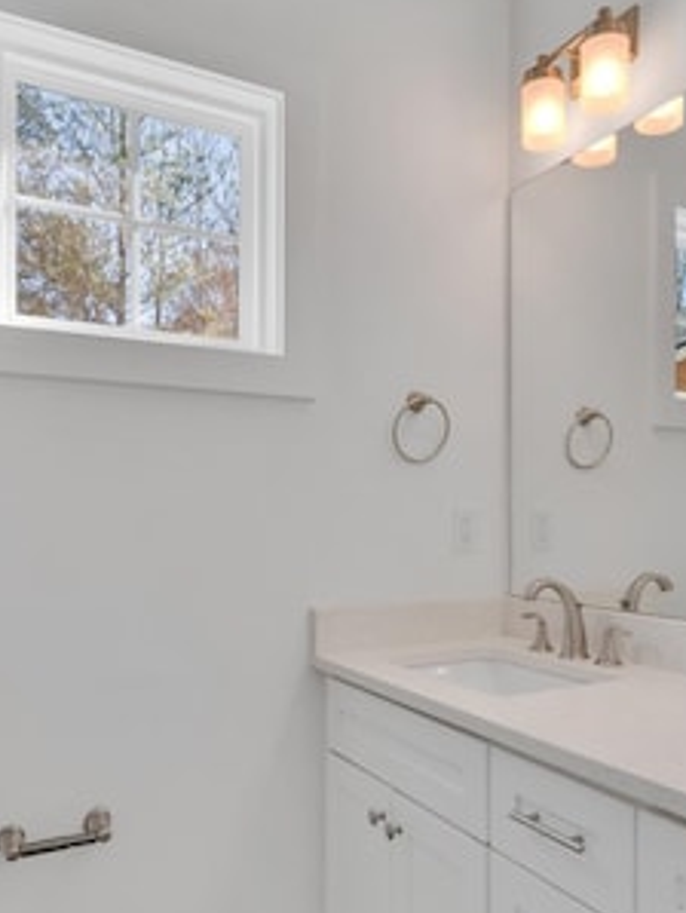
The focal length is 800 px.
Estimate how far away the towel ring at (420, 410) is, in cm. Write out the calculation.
Edge pixels: (421, 391), (421, 465)
Physical size ≈ 18.1 cm
Size in the image = 465 - 391 = 74 px
Distance from the camera = focal length * physical size / size in the image = 800 * 18.1 / 74 = 195.7 cm
